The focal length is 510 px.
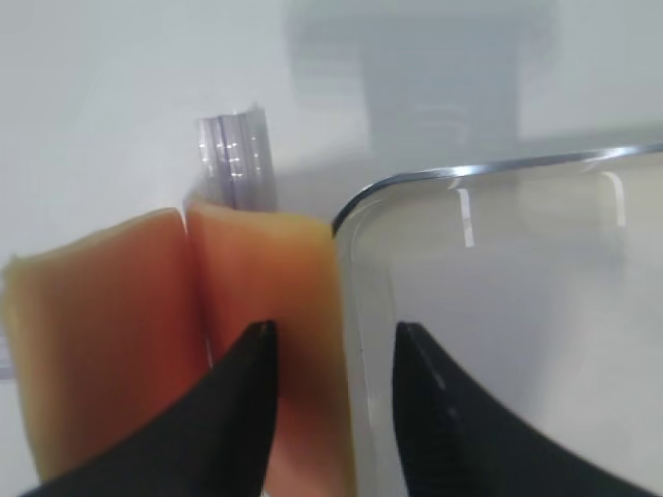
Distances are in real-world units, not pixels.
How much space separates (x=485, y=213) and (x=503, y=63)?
49 millimetres

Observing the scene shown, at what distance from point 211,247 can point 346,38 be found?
0.258 feet

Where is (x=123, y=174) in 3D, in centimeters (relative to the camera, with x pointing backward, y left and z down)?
(-17.2, 7.0, -1.8)

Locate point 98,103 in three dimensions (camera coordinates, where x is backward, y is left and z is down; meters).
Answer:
(-0.166, 0.076, -0.040)

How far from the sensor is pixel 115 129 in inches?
6.62

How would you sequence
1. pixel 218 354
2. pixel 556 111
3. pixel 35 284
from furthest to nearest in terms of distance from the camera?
pixel 556 111 > pixel 218 354 > pixel 35 284

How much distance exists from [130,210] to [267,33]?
75 millimetres

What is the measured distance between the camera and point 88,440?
0.300 feet

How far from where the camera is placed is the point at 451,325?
18.6cm

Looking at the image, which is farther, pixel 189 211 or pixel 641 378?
pixel 641 378

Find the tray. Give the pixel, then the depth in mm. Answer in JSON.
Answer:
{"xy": [497, 300], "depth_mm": 183}

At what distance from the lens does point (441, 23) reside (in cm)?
15.9

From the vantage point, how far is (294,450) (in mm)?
120

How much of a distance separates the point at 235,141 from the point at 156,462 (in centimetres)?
11.7

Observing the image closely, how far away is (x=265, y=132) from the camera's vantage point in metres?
0.17

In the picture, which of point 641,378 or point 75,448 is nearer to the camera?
point 75,448

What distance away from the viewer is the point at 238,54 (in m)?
0.16

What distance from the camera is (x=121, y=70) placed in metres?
0.16
